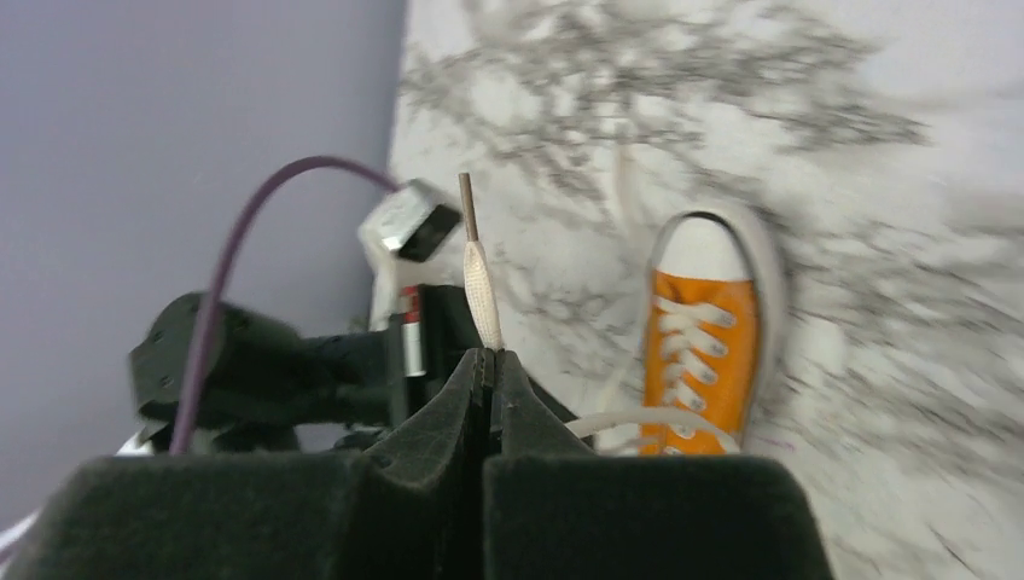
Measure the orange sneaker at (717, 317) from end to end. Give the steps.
Real span: about 12.7 cm
Opposite edges: (709, 422), (726, 202)
Apparent span = sqrt((726 - 709)^2 + (422 - 202)^2) = 221 px
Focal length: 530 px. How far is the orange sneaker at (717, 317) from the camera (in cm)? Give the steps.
Distance = focal length * real span / apparent span = 530 * 12.7 / 221 = 30.5 cm
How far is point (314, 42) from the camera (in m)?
0.62
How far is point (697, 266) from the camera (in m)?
0.30
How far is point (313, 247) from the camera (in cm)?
71.9
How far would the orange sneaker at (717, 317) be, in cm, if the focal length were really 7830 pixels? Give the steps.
Distance = focal length * real span / apparent span = 7830 * 12.7 / 221 = 450.0 cm
